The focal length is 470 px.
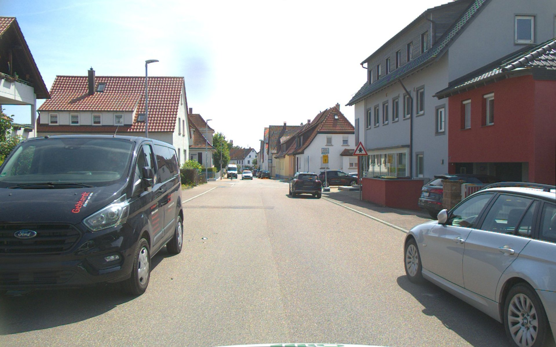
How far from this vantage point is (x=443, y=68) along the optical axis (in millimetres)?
21644

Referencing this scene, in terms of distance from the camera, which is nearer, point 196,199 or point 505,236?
point 505,236

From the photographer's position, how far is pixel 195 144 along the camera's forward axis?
67.4 m

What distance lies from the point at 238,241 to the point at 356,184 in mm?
28098

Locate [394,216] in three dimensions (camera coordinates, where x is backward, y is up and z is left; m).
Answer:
(-16.47, -1.55, -3.95)

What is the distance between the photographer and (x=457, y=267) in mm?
5344

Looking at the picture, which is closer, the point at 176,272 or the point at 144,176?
the point at 144,176

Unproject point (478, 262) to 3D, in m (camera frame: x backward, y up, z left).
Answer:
(-4.77, -0.90, -2.00)

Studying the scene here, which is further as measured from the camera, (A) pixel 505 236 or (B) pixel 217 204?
(B) pixel 217 204

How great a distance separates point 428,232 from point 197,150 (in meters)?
62.6

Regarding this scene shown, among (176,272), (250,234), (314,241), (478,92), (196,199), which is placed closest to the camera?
(176,272)

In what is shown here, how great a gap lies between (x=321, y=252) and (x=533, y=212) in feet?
16.7

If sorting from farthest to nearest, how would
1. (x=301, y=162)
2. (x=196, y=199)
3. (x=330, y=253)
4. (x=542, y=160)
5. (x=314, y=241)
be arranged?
(x=301, y=162)
(x=196, y=199)
(x=542, y=160)
(x=314, y=241)
(x=330, y=253)

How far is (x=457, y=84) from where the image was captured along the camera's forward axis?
67.1ft

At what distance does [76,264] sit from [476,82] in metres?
16.2

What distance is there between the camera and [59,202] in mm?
4947

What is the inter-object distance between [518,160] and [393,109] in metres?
13.3

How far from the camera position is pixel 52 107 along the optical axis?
39242 millimetres

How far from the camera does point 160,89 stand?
140 ft

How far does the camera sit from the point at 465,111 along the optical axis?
20014 millimetres

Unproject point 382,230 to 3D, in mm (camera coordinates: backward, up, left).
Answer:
(-12936, -1584, -2752)

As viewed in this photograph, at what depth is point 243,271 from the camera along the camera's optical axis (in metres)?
7.16

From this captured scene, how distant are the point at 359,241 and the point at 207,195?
1986 centimetres
